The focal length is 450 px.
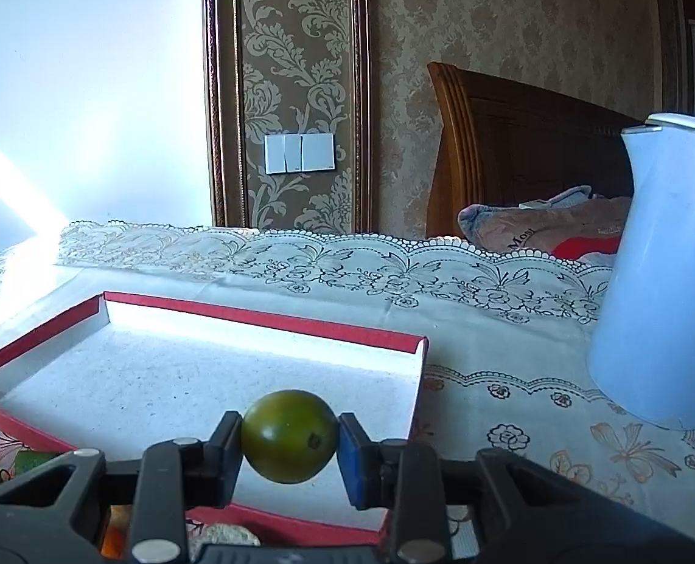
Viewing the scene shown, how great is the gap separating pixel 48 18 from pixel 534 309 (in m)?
1.058

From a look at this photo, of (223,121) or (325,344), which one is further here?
(223,121)

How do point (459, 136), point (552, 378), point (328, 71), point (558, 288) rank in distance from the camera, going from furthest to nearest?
point (459, 136) > point (328, 71) > point (558, 288) > point (552, 378)

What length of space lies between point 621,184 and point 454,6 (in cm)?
112.0

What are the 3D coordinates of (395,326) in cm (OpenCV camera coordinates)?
(4.5, 4.1, 42.6)

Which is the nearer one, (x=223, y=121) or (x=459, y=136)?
(x=223, y=121)

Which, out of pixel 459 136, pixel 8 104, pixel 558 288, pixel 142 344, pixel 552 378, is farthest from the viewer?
pixel 459 136

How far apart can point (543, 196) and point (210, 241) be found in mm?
1166

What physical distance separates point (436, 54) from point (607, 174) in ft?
3.190

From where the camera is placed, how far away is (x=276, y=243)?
2.182 ft

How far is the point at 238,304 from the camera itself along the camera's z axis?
0.460 m

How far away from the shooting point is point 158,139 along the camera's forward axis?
0.912m

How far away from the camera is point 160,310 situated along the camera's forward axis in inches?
15.59

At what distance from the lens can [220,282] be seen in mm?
519

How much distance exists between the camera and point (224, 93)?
88.9cm

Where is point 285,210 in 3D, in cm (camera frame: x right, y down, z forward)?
(-14.4, -17.0, 106.2)

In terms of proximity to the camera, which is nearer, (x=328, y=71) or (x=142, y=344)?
(x=142, y=344)

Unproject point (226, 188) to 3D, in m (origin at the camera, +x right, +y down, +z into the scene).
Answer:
(-0.262, -0.210, 0.962)

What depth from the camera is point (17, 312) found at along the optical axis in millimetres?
427

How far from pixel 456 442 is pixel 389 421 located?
0.158 feet

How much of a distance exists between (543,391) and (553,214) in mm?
1021

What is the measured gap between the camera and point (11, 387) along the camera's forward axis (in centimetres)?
29.2

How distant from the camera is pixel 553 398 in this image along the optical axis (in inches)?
12.62
